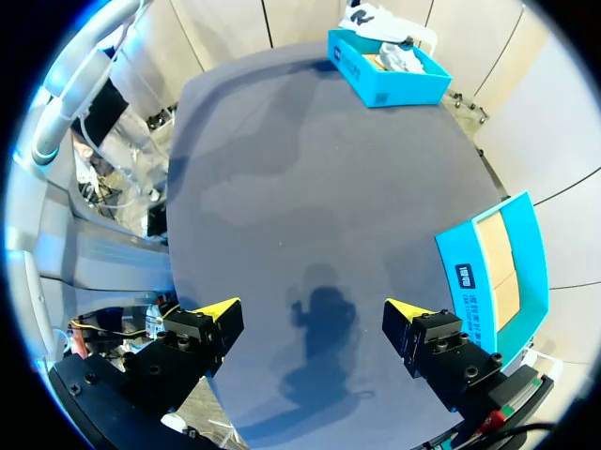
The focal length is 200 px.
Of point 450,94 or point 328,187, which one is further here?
point 450,94

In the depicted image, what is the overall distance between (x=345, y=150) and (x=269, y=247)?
0.294 metres

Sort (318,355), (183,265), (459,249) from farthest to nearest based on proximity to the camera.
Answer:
(183,265) > (318,355) > (459,249)

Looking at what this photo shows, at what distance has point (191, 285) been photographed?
1.314 feet

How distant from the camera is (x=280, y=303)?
0.388 meters

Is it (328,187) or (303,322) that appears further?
(328,187)

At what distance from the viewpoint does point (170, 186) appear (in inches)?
18.29

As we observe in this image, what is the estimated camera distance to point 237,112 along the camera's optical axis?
511 mm

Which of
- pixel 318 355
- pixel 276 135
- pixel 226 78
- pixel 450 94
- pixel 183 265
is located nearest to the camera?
pixel 318 355

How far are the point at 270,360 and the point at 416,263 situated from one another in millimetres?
387

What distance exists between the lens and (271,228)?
1.388 ft

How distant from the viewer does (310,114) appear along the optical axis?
492 mm

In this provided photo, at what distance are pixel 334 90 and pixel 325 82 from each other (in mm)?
55

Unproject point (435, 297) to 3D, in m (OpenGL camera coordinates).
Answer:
(0.279, -0.155, -0.374)

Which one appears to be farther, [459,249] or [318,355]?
[318,355]

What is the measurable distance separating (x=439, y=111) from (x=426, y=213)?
42.3cm

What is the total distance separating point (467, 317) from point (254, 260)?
501mm

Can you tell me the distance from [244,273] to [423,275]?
1.295 feet

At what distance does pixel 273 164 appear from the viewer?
0.458 m

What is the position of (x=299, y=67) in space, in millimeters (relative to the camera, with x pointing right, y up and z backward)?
(-55, 614, -558)

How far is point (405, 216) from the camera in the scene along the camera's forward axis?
0.418 metres

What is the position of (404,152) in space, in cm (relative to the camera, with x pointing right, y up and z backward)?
(24.0, 20.7, -45.5)

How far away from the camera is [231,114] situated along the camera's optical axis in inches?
20.11
